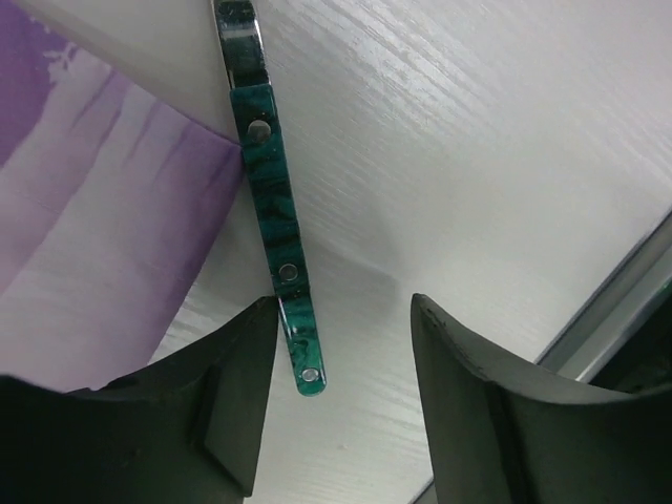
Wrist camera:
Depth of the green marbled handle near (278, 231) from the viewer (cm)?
13.2 cm

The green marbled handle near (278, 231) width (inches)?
0.5 in

